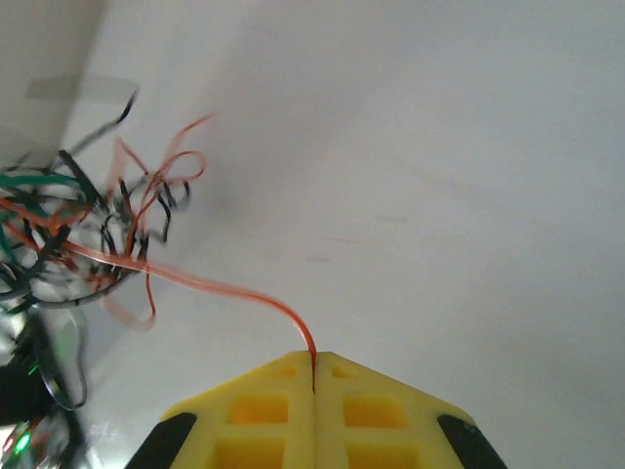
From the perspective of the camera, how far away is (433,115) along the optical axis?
0.158m

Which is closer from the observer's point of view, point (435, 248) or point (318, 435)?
point (318, 435)

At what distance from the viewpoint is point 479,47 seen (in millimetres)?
150

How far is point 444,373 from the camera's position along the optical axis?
138 mm

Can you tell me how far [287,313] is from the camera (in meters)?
0.192

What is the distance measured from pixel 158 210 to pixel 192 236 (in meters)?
0.057

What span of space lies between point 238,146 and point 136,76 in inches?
7.97

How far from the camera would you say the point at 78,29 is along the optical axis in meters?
0.530

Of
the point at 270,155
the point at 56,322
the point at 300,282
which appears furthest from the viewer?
the point at 56,322

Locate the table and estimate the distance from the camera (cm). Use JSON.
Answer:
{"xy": [439, 185], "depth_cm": 15.1}

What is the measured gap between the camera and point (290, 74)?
22.0cm

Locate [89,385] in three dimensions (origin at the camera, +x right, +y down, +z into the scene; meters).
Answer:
(-0.191, 0.130, 0.328)

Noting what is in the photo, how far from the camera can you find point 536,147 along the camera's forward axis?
0.428 feet

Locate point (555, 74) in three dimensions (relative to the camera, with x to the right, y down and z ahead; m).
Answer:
(0.084, -0.055, 0.130)

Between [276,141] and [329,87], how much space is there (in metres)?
0.042

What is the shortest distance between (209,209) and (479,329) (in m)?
0.179

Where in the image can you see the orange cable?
(227, 286)

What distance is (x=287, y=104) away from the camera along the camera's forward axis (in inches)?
8.59

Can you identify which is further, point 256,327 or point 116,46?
point 116,46
